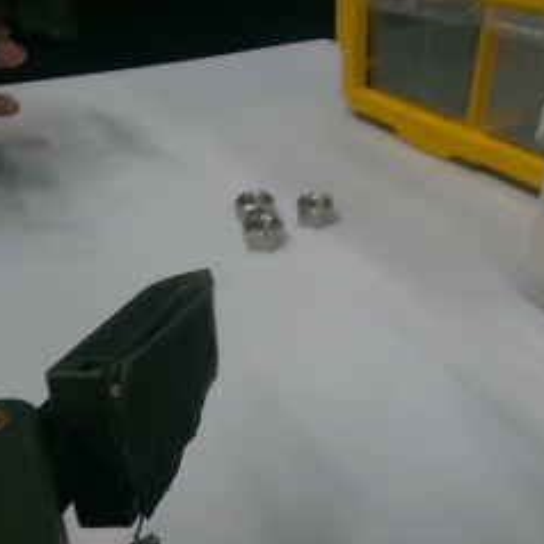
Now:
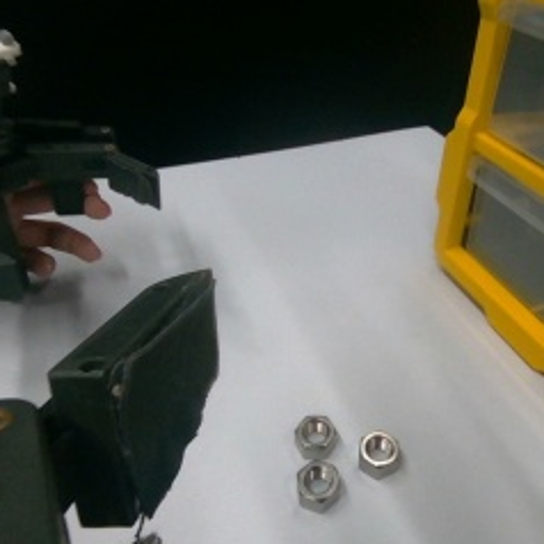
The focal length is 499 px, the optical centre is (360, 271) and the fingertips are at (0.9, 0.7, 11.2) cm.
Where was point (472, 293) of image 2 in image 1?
[382, 120]
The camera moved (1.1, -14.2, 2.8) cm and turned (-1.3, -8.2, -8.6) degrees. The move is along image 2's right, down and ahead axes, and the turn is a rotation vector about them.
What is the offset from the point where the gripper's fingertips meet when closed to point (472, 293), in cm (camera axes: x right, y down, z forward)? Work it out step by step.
Same point in image 1: (382, 120)
Lens distortion: small
Corrected for the turn = (382, 120) rotated by (1.3, 8.2, 8.6) degrees = (479, 115)
Parallax in y = 115 − 293 = -178 px
Pixels from centre = 115 − 271 = -156 px
Depth = (focal length × move down − pixels from centre × move ahead) ÷ parallax = (499 × (-14.2) − (-156) × 2.8) ÷ (-178) = (-7085.8 − (-436.8)) ÷ (-178) = -6649 ÷ (-178) = 37.4 cm
Right of the camera = (x − centre x) × depth ÷ focal length = (472 − 360) × 37.4 ÷ 499 = 8.4 cm
Down from the camera = (y − centre y) × depth ÷ focal length = (293 − 271) × 37.4 ÷ 499 = 1.6 cm
From the fingertips = (right, down, depth) − fingertips = (8.4, 1.6, 37.4) − (0.9, 0.7, 11.2) = (7.5, 0.9, 26.2) cm
Between the fingers? no
